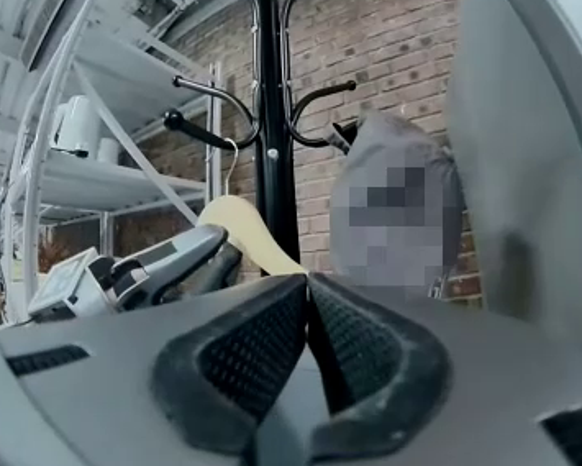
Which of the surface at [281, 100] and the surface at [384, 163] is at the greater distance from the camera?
The surface at [281, 100].
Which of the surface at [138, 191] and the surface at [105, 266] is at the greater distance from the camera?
The surface at [138, 191].
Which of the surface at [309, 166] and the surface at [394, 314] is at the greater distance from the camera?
The surface at [309, 166].
